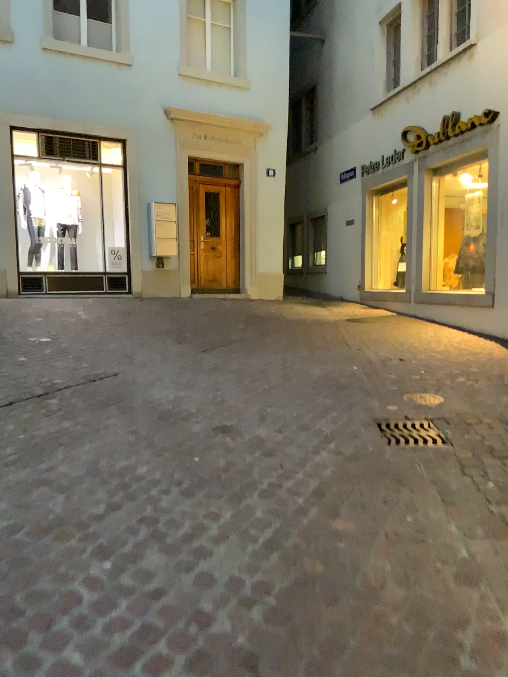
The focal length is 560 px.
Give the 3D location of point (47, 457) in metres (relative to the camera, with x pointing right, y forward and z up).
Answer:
(-1.07, 2.92, -0.66)

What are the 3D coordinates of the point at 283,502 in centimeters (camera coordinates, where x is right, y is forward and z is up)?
(14, 257, -79)

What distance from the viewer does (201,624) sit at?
5.75 ft

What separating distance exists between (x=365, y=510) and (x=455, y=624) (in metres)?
0.75

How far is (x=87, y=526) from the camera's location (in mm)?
2273

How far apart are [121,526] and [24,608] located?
0.55 meters

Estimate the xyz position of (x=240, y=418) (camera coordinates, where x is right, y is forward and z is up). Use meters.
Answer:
(-0.08, 3.73, -0.58)

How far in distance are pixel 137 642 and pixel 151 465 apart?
1.28 m

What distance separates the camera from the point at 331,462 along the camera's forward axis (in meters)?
3.05

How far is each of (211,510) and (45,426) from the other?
1.42 metres

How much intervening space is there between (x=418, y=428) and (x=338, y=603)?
198cm

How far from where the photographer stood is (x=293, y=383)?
476 centimetres

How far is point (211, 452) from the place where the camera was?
3.12 metres

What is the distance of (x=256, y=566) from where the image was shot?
2.06 meters

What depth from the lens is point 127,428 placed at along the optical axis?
3.41m

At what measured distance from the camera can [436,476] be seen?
2912mm

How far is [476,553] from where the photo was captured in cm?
223
